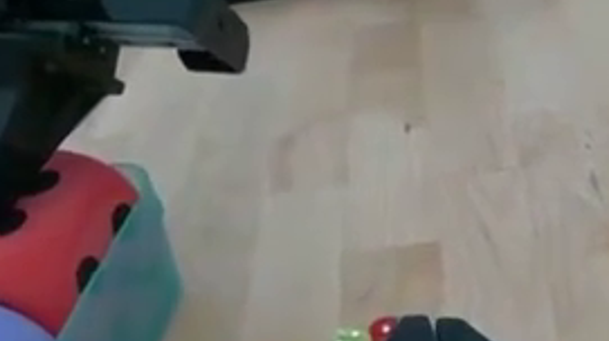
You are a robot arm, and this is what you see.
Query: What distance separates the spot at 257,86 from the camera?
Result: 19.2 inches
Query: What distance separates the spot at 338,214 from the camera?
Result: 14.9 inches
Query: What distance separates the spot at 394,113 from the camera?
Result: 17.1 inches
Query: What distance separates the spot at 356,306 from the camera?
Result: 13.0 inches
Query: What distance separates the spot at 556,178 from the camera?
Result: 14.2 inches
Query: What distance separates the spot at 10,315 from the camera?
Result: 10.6 inches
